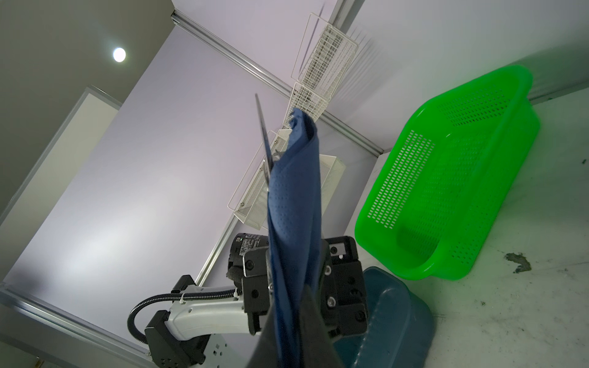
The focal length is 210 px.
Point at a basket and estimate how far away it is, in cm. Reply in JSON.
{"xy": [430, 208], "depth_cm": 46.5}
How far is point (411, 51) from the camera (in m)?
0.444
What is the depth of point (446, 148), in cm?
51.0
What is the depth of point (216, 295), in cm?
32.6
